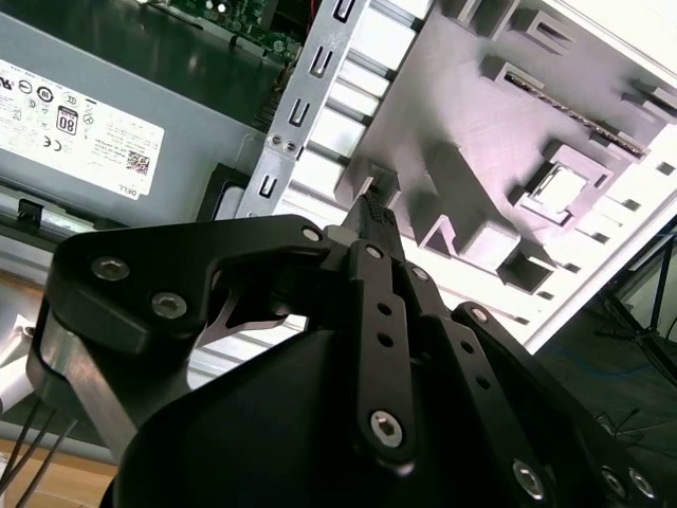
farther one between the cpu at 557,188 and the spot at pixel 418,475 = the cpu at 557,188
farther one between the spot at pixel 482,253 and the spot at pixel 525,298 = the spot at pixel 525,298
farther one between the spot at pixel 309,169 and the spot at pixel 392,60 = the spot at pixel 309,169
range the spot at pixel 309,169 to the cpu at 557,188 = 9 inches
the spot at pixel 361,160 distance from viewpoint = 14 inches
